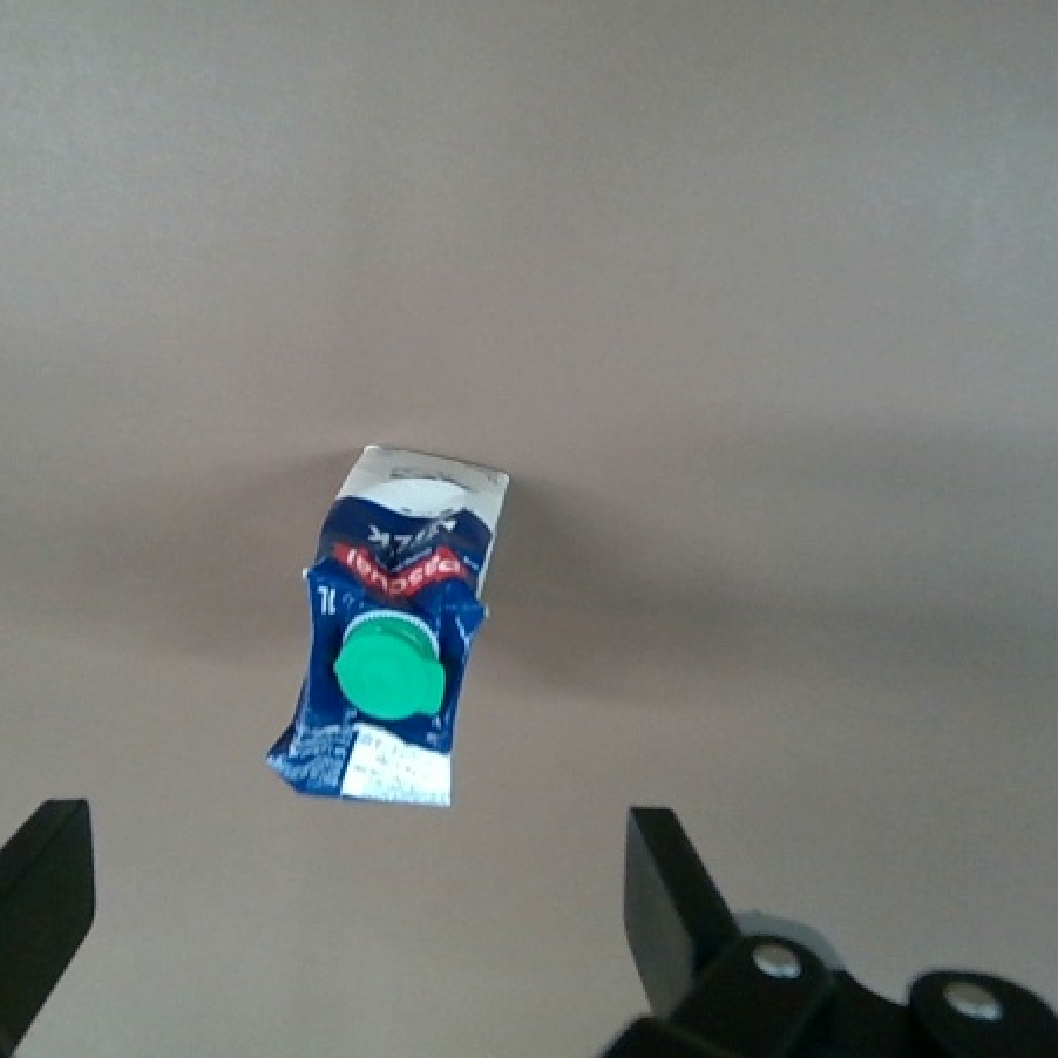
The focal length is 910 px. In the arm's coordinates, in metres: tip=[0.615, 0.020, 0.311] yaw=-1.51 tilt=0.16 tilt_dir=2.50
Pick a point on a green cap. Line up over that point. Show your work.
Green cap: pixel (388, 669)
Going straight down, the gripper lands at: (433, 584)
Offset right in the picture ≈ -0.012 m
Offset up in the picture ≈ -0.021 m
Picture right, in the arm's axes = (cos(yaw), sin(yaw)) = (cos(-1.51), sin(-1.51)) = (0.061, -0.998)
Picture up, in the arm's axes = (-sin(yaw), cos(yaw)) = (0.998, 0.061)
Move = offset right × picture right + offset up × picture up = -0.012 × (0.061, -0.998) + (-0.021) × (0.998, 0.061) = (-0.022, 0.011) m
Goal = tip + move = (0.615, 0.020) + (-0.022, 0.011) = (0.593, 0.031) m
Distance to move = √((-0.022)² + 0.011²) = 0.025 m
Lined up to begin with (within 0.02 m)? 0.025 ≥ 0.02, so no
